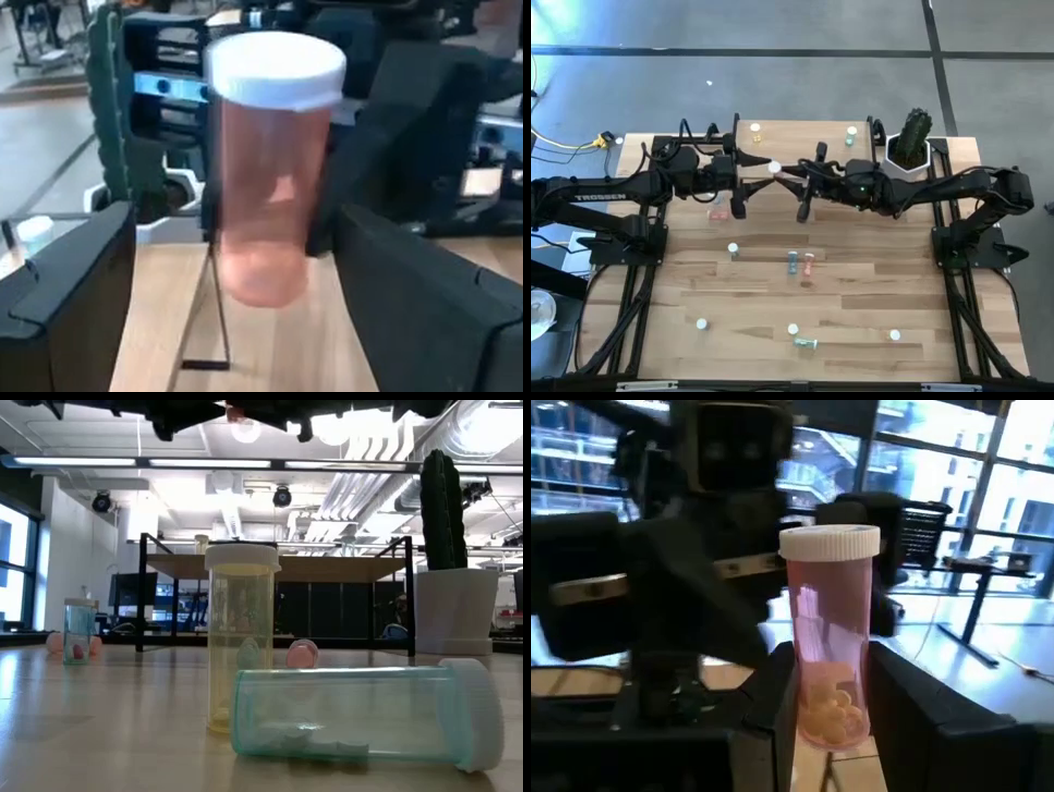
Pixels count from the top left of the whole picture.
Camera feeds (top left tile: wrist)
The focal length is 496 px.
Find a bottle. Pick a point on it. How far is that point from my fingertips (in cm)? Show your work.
Where the fingertips would meet: at (244, 228), depth ≈ 11.0 cm
Bottle: at (264, 192), depth ≈ 11.3 cm
Forward = object depth - fingertip depth = 11.3 - 11.0 = 0.3 cm
Right of the fingertips ≈ 0.5 cm
Down from the fingertips ≈ -0.7 cm
Total distance = √(forward² + right² + down²) = √(0.3² + 0.5² + (-0.7)²) = 0.9 cm
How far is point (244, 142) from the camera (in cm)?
10.8
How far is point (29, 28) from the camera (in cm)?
570.9
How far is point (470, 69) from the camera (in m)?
0.165
